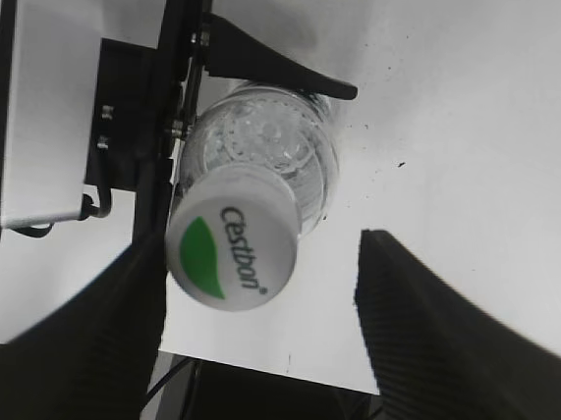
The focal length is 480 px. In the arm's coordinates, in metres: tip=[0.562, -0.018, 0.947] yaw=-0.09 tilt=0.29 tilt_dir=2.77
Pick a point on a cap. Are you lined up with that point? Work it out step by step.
Cap: at (233, 248)
Going straight down, the gripper lands at: (263, 267)
Offset right in the image ~ -0.006 m
Offset up in the image ~ 0.009 m
Image right, in the arm's axes = (cos(yaw), sin(yaw)) = (cos(-0.09), sin(-0.09)) = (0.996, -0.090)
Image up, in the arm's axes = (-sin(yaw), cos(yaw)) = (0.090, 0.996)
Move = offset right * image right + offset up * image up = -0.006 * (0.996, -0.090) + 0.009 * (0.090, 0.996) = (-0.005, 0.010) m
Goal = tip + move = (0.562, -0.018) + (-0.005, 0.010) = (0.557, -0.008) m
Distance to move = sqrt((-0.005)**2 + 0.010**2) = 0.011 m
Lined up (within 0.02 m)? 0.011 < 0.02, so yes
